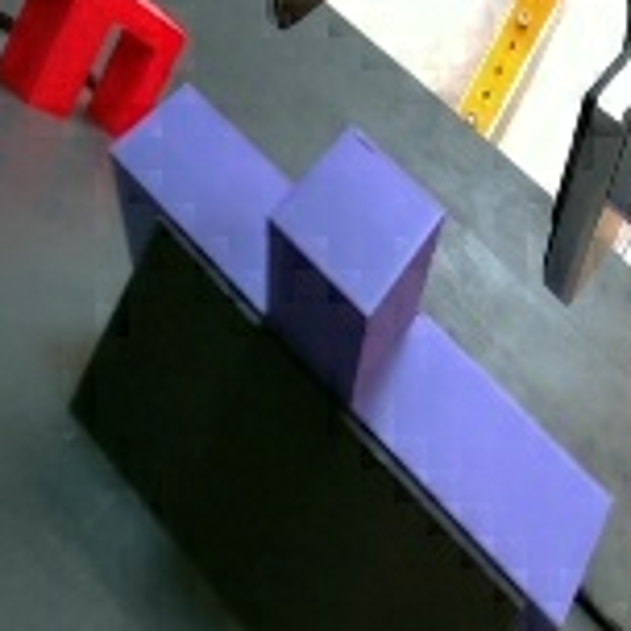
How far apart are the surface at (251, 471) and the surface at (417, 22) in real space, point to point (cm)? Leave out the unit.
52.1

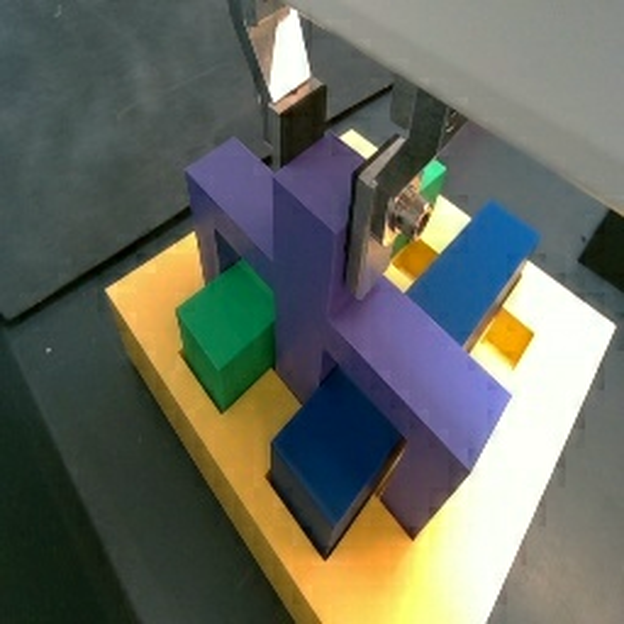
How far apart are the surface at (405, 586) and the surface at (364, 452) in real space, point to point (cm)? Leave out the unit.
4.7

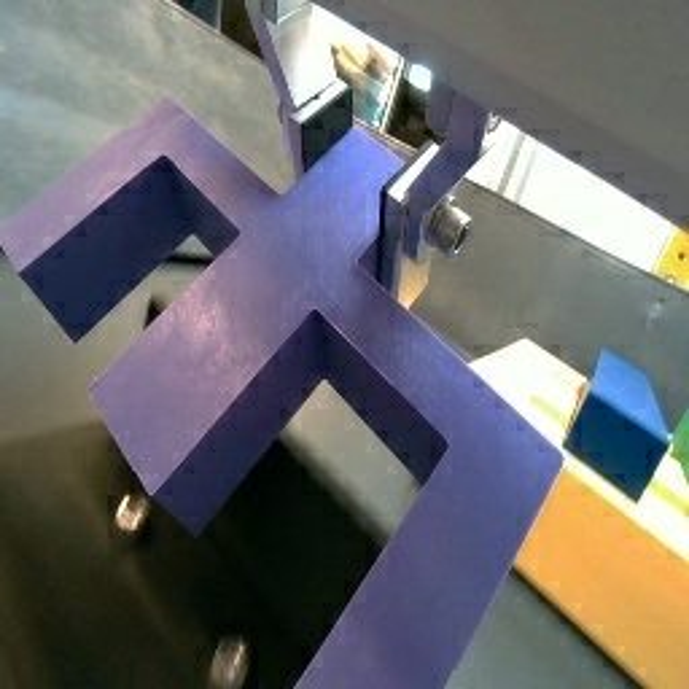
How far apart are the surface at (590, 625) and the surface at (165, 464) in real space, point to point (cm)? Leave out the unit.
20.9

